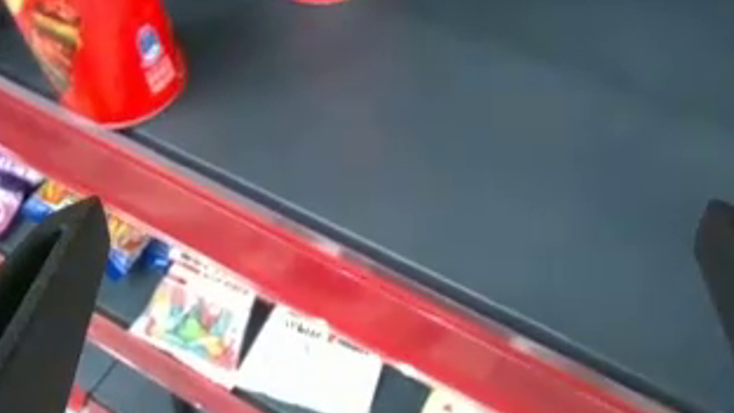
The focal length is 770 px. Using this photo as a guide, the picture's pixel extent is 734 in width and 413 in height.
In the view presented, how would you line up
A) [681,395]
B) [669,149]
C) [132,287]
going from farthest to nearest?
[132,287], [669,149], [681,395]

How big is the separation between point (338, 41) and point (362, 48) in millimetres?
13

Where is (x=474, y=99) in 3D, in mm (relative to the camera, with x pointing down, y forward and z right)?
(-49, 366, 50)

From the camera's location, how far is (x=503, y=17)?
0.398m

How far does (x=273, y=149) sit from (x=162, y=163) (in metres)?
0.051

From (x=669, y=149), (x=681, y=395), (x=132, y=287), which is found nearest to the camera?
(x=681, y=395)

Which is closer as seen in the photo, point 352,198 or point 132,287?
point 352,198

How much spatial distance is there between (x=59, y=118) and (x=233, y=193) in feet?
0.352

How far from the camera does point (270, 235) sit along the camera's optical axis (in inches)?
13.12

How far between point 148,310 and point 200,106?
1.503ft

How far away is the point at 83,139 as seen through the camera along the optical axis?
0.373m

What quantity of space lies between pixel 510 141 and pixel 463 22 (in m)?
0.081

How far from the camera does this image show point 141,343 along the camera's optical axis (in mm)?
770

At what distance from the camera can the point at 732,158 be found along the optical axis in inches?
13.32

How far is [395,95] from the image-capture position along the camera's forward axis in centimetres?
37.0

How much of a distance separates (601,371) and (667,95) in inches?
5.66

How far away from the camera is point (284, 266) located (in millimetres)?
335

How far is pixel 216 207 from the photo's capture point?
0.343 meters

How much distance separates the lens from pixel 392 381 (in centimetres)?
72.9

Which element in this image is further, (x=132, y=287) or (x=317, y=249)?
(x=132, y=287)

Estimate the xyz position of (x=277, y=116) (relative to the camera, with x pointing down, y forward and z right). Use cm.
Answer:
(-4.2, 36.5, -4.3)

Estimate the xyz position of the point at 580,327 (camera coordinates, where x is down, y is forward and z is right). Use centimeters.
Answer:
(4.7, 29.5, 8.1)

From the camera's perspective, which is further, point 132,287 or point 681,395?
point 132,287
